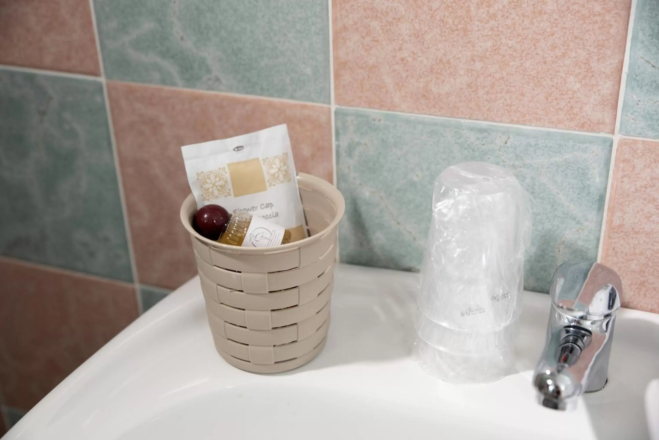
1. Check whether the beige basket at [271, 288] measures more than 8.3 inches from side to side.
no
2. Which is the more distant of the plastic wrapper at [473, 269] and the pink ceramic tile at [165, 166]? Tell me briefly.
The pink ceramic tile.
3. Which one's longer overall, the plastic wrapper at [473, 269] or the green ceramic tile at [439, 144]? Answer in a sentence.
The green ceramic tile wins.
4. Not the length, the width: how wide is the pink ceramic tile at [165, 166]? Tell me briefly.
The pink ceramic tile at [165, 166]: about 7 inches.
5. How far from the camera would you say the shower cap packet is? Answer in a sentence.
The camera is 29 inches from the shower cap packet.
6. Is the plastic wrapper at [473, 269]'s width under 5.1 inches?
yes
